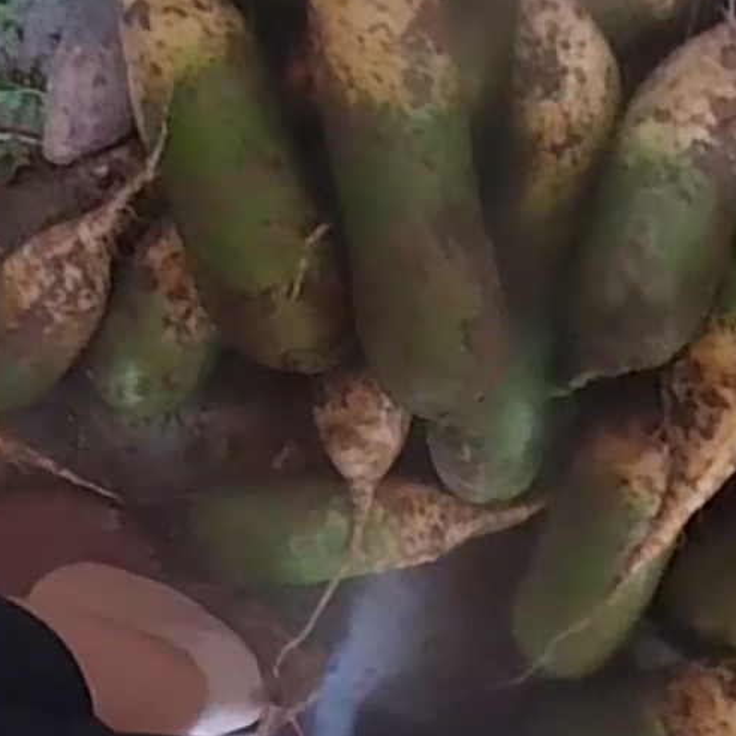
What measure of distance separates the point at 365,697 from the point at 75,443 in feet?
0.77

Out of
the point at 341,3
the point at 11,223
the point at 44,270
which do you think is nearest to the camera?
the point at 341,3

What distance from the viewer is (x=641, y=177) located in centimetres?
44.3

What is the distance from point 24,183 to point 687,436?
1.332 ft

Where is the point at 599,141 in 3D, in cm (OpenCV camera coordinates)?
(10.7, -10.4, 48.2)

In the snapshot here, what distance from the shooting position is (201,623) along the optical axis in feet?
1.76

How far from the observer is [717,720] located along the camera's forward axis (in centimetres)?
49.3

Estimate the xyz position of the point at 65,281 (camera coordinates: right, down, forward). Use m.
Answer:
(-0.154, -0.043, 0.521)

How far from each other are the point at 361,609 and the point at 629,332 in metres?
0.26

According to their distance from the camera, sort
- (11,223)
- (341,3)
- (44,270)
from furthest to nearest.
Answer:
1. (11,223)
2. (44,270)
3. (341,3)

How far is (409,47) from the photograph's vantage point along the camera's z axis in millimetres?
446

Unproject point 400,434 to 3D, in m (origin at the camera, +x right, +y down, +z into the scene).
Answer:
(0.017, 0.036, 0.542)

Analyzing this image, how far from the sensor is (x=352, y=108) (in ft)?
1.48

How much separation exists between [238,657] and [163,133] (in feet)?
0.89

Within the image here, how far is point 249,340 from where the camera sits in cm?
48.2

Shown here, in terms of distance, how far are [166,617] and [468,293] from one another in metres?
0.24

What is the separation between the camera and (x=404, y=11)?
44.6 centimetres

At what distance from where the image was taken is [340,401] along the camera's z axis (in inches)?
21.07

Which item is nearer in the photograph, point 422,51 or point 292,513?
point 422,51

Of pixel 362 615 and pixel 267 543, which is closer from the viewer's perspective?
pixel 267 543

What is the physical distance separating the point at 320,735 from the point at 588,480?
0.763 ft

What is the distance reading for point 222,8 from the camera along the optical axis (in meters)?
0.49

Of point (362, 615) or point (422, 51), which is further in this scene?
point (362, 615)
